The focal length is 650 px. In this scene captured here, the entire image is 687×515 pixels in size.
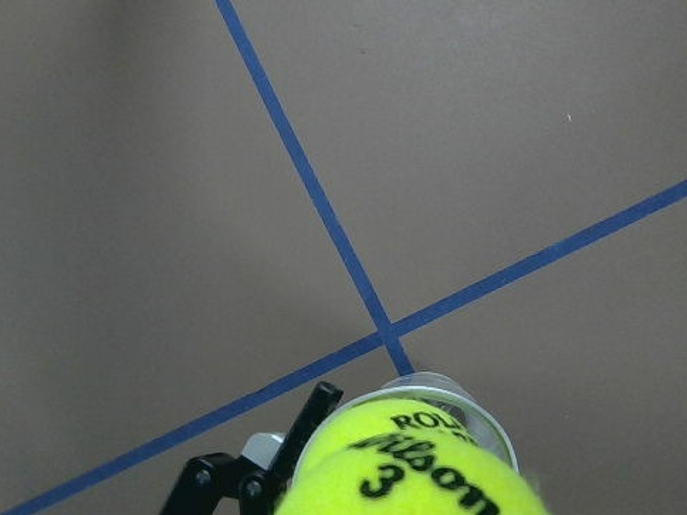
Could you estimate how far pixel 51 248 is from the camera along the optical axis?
479 mm

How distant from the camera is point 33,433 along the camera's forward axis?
1.519 feet

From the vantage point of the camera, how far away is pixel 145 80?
48.6 centimetres

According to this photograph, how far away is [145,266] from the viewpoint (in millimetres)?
467

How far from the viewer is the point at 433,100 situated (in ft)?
1.481

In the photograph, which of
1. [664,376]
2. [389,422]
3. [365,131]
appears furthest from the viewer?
[365,131]

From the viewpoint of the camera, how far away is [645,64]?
0.433 metres

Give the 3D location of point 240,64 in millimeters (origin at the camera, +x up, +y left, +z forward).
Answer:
(139, 74, 477)

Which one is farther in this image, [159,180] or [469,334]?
[159,180]

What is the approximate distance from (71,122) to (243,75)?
0.134 meters

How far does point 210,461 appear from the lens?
24.1 cm

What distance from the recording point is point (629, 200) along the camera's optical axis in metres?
0.423

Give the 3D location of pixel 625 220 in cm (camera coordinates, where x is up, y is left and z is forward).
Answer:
(2.4, -18.3, 42.1)

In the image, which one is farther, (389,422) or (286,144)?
(286,144)

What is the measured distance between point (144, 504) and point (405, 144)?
0.303 metres

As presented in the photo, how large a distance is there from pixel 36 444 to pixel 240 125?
26.7 cm

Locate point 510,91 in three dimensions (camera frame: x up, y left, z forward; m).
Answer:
(0.113, -0.113, 0.444)

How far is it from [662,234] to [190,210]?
0.317m

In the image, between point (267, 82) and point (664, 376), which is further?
point (267, 82)

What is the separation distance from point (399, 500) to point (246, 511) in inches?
5.29

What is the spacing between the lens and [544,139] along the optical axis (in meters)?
0.436

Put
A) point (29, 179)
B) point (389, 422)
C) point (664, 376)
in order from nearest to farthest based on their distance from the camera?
point (389, 422) < point (664, 376) < point (29, 179)

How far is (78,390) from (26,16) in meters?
0.288
